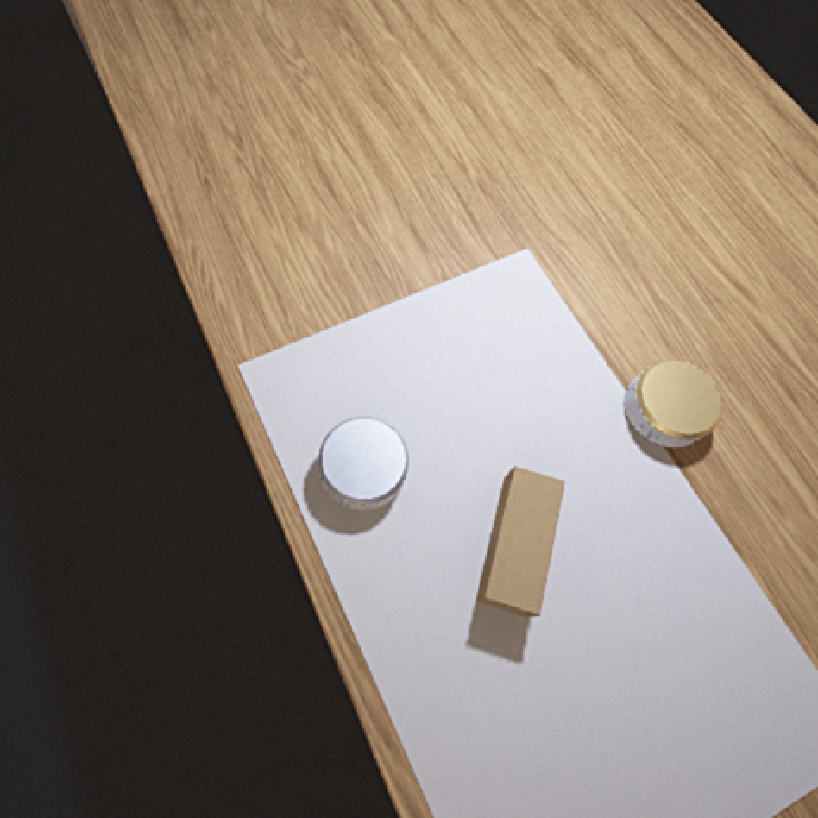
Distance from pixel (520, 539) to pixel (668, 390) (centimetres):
21.9 cm
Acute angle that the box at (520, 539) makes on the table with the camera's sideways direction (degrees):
74 degrees
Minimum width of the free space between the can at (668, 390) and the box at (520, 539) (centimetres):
11.2 cm
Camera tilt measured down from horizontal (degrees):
68 degrees
